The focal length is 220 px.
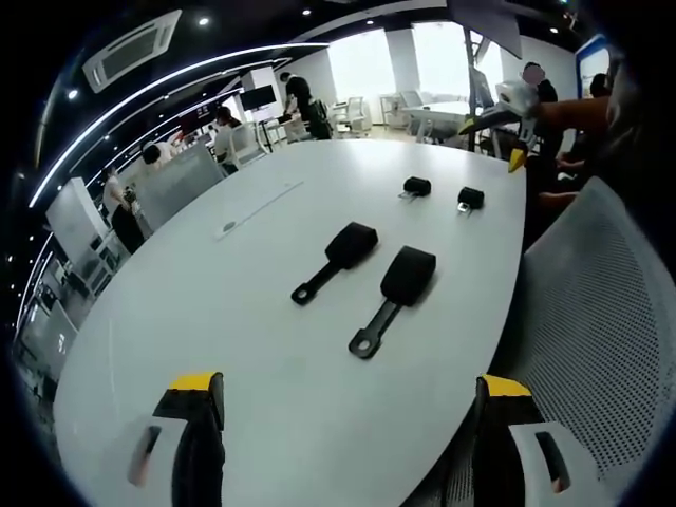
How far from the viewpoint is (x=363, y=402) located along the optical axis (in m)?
0.194

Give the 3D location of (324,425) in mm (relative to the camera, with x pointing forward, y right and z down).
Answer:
(183, -24, 157)

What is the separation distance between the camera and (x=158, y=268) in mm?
433

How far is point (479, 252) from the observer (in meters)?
0.299

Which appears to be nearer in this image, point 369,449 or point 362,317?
point 369,449

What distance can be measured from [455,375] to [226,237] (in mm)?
498

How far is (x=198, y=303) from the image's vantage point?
0.325 m

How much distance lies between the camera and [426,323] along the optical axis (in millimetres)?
242

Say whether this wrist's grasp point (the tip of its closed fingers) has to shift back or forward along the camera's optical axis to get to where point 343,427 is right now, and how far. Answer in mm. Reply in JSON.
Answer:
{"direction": "forward", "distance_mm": 64}

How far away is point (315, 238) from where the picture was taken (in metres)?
0.383

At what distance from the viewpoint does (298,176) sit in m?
0.602

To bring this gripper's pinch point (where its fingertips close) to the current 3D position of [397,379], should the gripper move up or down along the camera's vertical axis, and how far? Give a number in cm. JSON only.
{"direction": "down", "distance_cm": 5.6}

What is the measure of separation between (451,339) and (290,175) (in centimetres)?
61.0

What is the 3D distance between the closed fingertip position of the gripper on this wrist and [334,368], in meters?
0.122

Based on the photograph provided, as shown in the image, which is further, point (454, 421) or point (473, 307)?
point (473, 307)

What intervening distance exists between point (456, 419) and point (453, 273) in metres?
0.190

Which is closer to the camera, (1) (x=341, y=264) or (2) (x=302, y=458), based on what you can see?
(2) (x=302, y=458)

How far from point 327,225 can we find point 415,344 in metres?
0.263

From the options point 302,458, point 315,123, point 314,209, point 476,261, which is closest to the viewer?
point 302,458

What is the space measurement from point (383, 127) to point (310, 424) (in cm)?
451.9

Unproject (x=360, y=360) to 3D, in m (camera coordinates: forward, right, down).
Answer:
(0.227, 0.013, 0.100)

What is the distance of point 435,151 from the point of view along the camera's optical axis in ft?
2.010

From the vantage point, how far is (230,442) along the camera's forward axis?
0.170m

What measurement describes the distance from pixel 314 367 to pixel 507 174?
64.9 centimetres

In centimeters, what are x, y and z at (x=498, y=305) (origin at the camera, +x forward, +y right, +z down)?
(23.5, 18.9, 4.7)

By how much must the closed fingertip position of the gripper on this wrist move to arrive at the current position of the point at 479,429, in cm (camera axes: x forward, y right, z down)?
(-5.9, 4.5, 0.1)

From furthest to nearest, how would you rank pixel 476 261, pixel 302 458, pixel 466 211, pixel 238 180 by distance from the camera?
1. pixel 238 180
2. pixel 466 211
3. pixel 476 261
4. pixel 302 458
